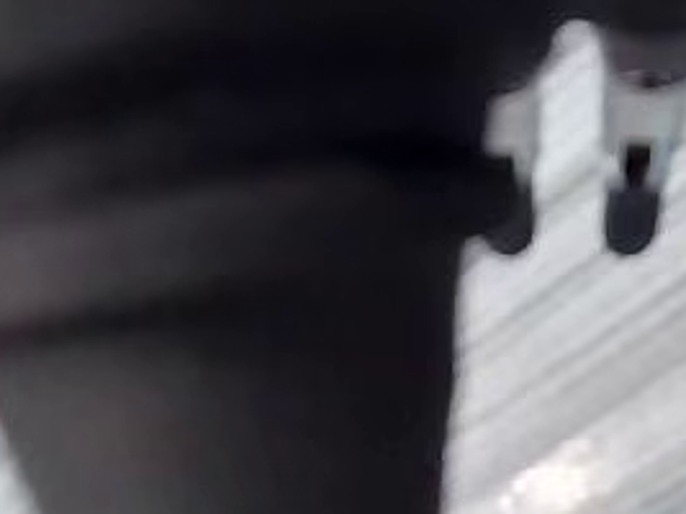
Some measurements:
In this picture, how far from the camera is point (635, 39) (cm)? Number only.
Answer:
7.9
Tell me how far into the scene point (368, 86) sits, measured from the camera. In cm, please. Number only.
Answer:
4.7
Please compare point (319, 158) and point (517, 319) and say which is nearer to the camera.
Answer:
point (319, 158)
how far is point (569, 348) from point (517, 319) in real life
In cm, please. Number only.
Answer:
5.3
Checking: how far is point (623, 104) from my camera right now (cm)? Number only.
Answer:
12.7
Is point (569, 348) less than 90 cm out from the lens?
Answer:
Yes.
